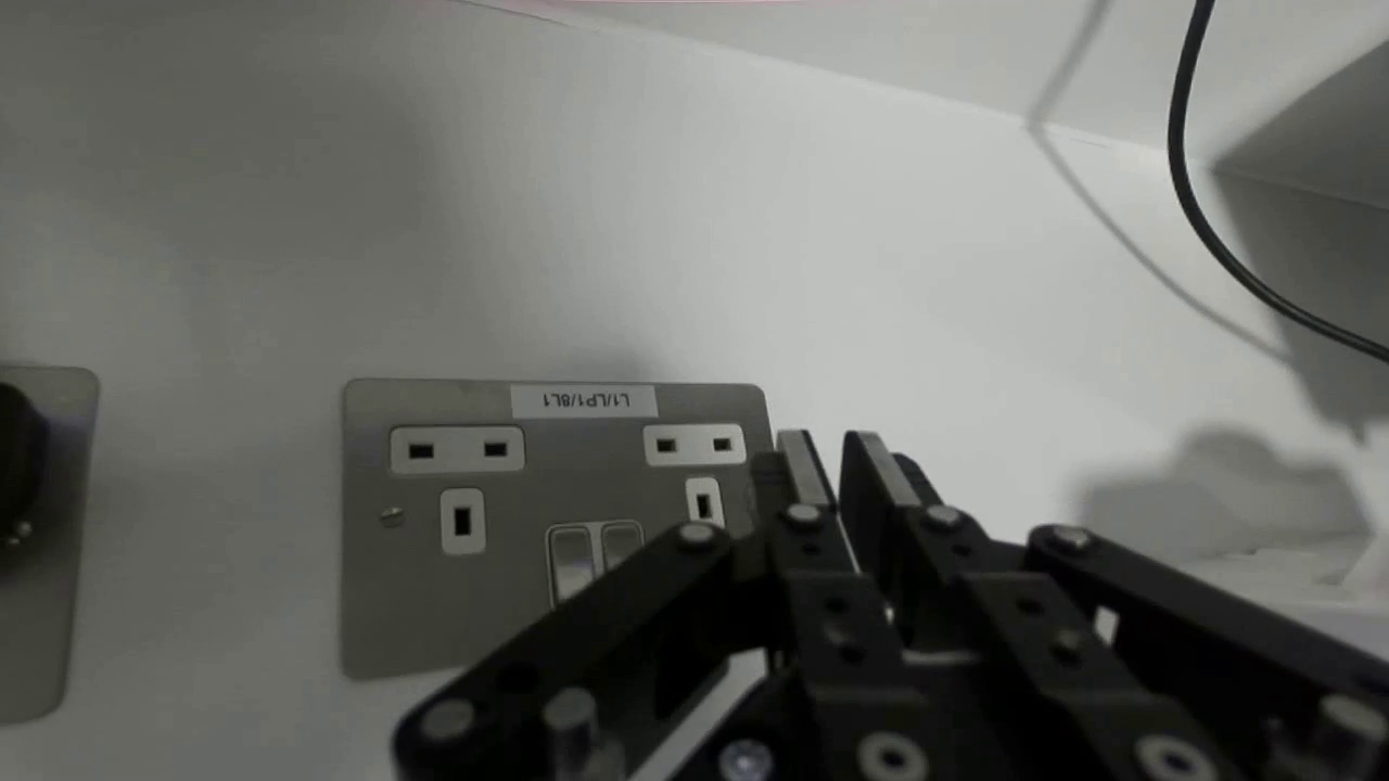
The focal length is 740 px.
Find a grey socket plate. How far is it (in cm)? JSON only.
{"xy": [60, 388], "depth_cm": 19.3}
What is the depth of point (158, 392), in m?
0.20
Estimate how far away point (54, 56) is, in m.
0.22
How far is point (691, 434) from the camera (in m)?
0.26
